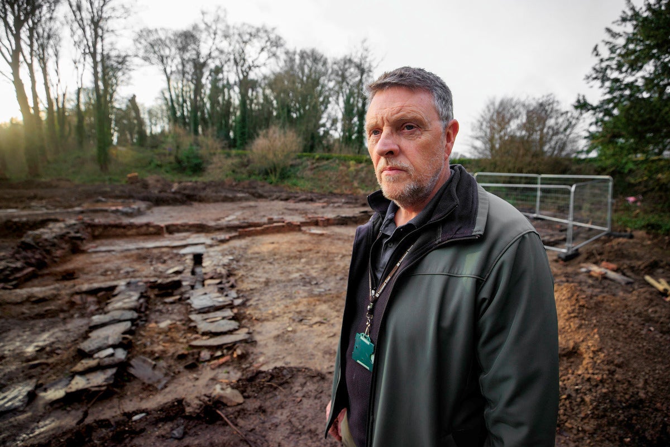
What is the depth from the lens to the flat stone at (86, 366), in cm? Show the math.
Opposite edges: (70, 370), (99, 360)
Real span across the view ≈ 32.1 cm
Span in pixels = sqrt((99 - 70)^2 + (370 - 360)^2) = 31 px
Focal length ≈ 330 px
Distance from the camera = focal length * real span / span in pixels = 330 * 32.1 / 31 = 341.7 cm
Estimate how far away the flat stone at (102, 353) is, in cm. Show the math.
Opposite edges: (92, 357), (114, 349)
Real span across the view ≈ 24.9 cm
Span in pixels = sqrt((114 - 92)^2 + (357 - 349)^2) = 23 px
Distance from the camera = focal length * real span / span in pixels = 330 * 24.9 / 23 = 357.3 cm
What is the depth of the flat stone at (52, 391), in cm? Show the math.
Opposite edges: (37, 395), (70, 379)
Real span across the view ≈ 35.4 cm
Span in pixels = sqrt((70 - 37)^2 + (395 - 379)^2) = 37 px
Distance from the camera = focal length * real span / span in pixels = 330 * 35.4 / 37 = 315.7 cm
